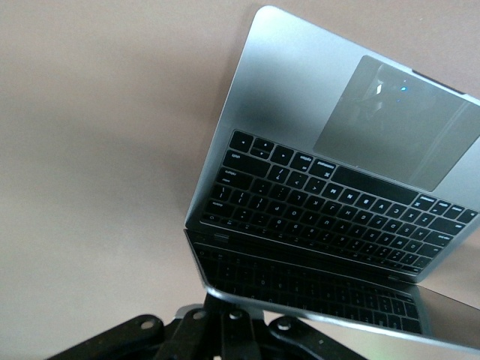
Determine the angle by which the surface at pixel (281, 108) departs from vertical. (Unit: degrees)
roughly 90 degrees

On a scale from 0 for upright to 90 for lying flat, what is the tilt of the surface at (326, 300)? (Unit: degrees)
roughly 23 degrees

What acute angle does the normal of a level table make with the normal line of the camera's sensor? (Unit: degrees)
roughly 32 degrees

